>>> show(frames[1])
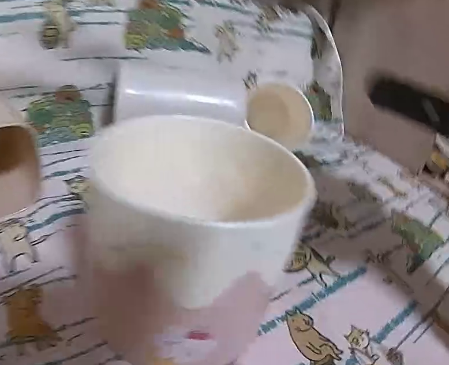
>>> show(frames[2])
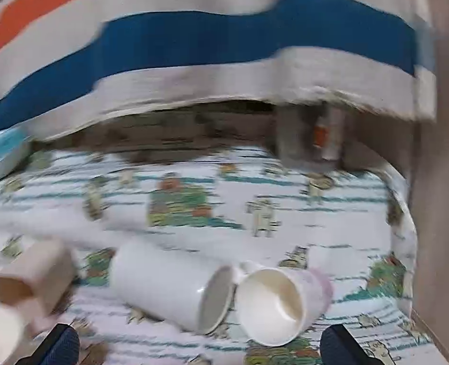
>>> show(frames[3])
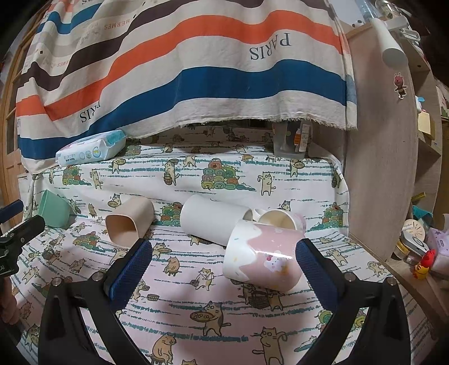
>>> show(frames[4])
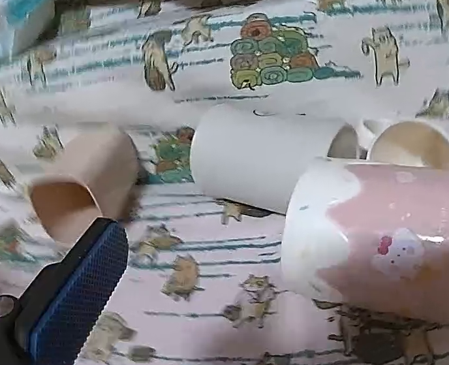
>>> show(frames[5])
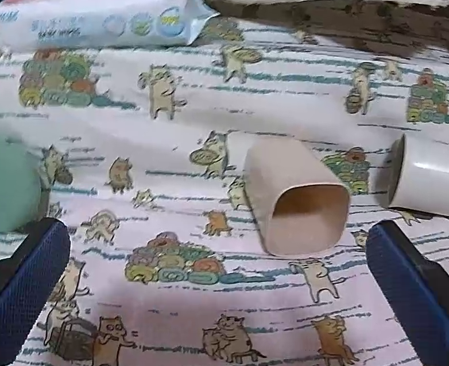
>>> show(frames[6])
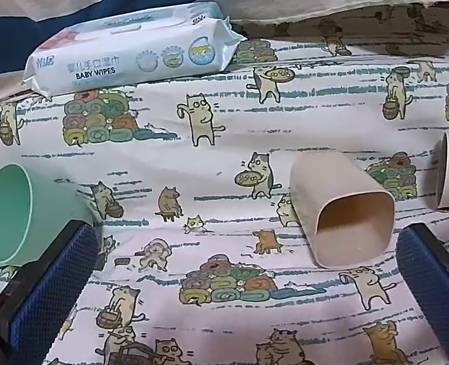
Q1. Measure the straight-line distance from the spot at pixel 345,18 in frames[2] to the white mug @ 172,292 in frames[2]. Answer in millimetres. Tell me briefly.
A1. About 318 mm, straight-line.

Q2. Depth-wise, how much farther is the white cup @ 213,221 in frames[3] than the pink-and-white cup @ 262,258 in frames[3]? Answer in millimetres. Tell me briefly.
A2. 106 mm behind.

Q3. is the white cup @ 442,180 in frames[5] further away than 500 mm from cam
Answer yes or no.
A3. no

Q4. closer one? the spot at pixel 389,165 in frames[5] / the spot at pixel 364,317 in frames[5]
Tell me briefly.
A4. Closer: the spot at pixel 364,317 in frames[5]

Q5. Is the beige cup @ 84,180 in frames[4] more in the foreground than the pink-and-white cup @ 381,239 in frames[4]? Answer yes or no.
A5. no

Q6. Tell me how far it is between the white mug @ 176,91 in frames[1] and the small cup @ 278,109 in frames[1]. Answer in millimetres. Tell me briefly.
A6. ~155 mm

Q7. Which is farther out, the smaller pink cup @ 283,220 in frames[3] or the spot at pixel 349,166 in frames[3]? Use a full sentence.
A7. The spot at pixel 349,166 in frames[3] is the farther one.

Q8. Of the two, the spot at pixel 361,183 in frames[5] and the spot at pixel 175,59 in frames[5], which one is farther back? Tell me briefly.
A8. The spot at pixel 361,183 in frames[5] is deeper.

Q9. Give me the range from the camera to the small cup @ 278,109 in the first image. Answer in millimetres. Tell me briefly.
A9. Depth: 411 mm.

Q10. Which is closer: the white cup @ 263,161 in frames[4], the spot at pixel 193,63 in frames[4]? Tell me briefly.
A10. I'd say the white cup @ 263,161 in frames[4].

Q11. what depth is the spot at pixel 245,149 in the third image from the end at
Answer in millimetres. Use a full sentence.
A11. The camera is 293 mm from the spot at pixel 245,149 in the third image from the end.

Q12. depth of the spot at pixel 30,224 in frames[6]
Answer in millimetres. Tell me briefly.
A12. Estimated at 256 mm.

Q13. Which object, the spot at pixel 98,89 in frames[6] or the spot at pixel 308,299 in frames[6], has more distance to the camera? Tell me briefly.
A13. The spot at pixel 98,89 in frames[6] is further.

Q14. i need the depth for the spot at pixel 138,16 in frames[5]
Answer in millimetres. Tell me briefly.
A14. Depth: 272 mm.

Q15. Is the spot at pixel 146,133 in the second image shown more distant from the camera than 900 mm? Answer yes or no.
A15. no

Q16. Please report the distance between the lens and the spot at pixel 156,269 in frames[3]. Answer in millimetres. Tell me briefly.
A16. About 233 mm from the camera.

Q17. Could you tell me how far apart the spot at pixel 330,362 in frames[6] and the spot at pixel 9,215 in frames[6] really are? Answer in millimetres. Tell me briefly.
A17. Looks like 310 mm.

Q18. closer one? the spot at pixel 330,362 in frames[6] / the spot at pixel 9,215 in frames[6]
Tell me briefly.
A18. The spot at pixel 330,362 in frames[6] is closer.

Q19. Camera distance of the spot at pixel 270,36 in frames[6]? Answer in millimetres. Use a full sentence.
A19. The camera is 435 mm from the spot at pixel 270,36 in frames[6].

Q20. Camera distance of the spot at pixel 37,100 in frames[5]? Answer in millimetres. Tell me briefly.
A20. Around 285 mm.

